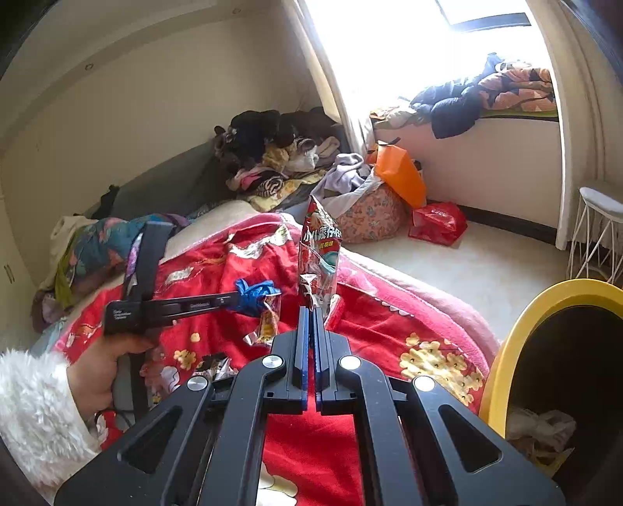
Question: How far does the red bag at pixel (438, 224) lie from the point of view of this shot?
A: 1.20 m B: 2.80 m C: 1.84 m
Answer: A

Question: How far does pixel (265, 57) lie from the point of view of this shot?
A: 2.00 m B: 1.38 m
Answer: A

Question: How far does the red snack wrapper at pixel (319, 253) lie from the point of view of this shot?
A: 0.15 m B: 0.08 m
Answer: A

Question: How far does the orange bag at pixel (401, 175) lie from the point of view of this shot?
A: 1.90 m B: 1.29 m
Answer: B

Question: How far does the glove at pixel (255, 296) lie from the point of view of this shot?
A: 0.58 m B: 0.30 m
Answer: B

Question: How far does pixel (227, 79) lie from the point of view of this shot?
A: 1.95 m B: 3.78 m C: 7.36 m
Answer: A

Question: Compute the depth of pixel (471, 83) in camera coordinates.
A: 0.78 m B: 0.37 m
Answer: A

